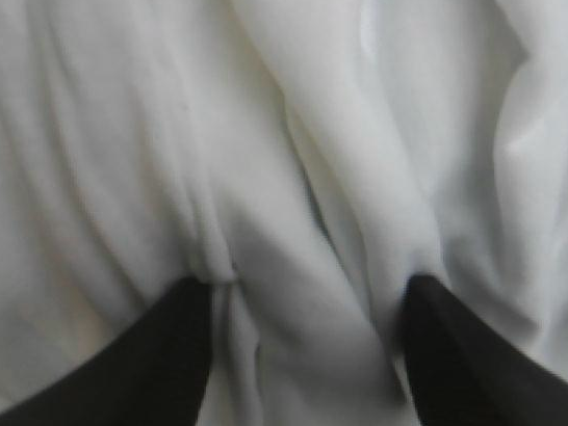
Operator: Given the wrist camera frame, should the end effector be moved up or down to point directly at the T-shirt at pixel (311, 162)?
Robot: Up
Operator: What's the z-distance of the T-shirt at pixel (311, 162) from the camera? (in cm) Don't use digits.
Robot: Ten centimetres
